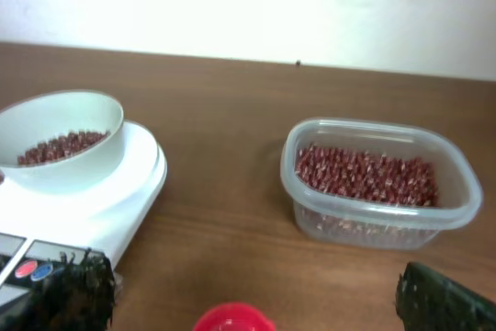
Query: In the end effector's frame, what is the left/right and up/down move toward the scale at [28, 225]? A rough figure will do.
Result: It's 207 millimetres left and 87 millimetres down in the gripper's frame.
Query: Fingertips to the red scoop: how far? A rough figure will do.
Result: 129 millimetres in a straight line.
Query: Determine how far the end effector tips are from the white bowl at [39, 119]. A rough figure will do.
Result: Distance is 320 millimetres.
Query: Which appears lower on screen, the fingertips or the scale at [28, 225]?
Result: In the photo, the fingertips appear lower than the scale at [28, 225].
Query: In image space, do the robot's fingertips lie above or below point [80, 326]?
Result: The robot's fingertips appear above point [80, 326] in the picture.
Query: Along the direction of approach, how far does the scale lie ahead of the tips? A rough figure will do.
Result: About 143 millimetres along the axis.
